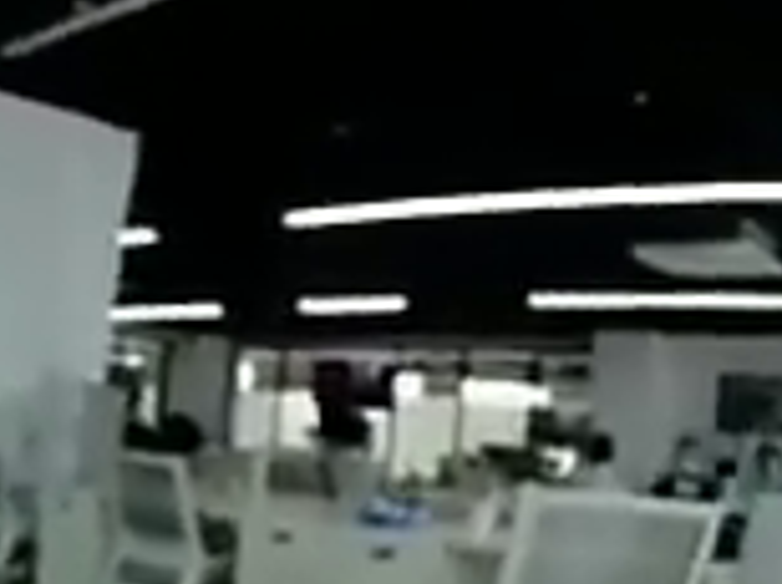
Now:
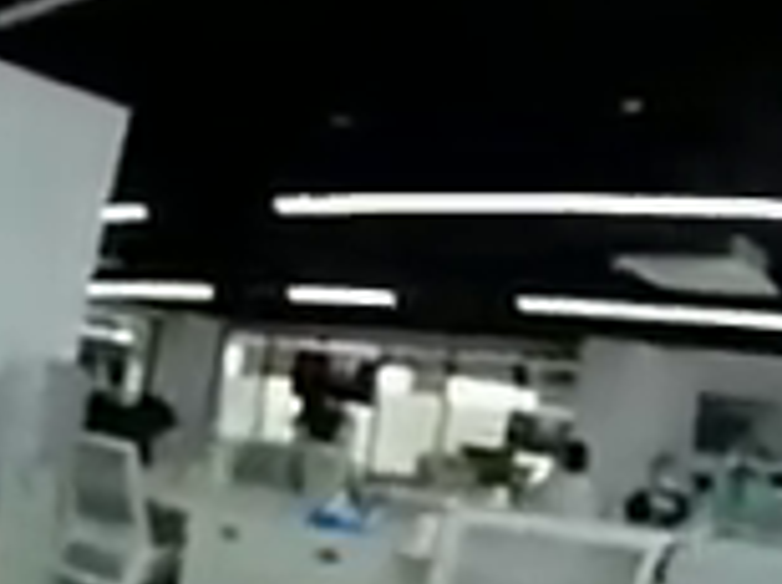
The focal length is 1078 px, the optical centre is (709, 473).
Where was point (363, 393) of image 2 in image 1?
[382, 398]
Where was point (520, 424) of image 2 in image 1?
[539, 419]
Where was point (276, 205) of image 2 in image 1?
[286, 220]
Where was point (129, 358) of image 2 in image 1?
[142, 381]
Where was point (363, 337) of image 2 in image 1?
[375, 345]
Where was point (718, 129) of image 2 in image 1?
[725, 116]
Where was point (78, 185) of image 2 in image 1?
[94, 211]
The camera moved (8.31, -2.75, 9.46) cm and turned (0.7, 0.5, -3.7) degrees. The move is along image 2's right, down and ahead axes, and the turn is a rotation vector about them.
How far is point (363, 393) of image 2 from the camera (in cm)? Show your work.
In image 1: (382, 398)
Lens distortion: too large to triangulate
Depth ≈ 451.5 cm
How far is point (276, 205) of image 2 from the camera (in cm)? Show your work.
In image 1: (286, 220)
Lens distortion: too large to triangulate
Depth ≈ 468.4 cm
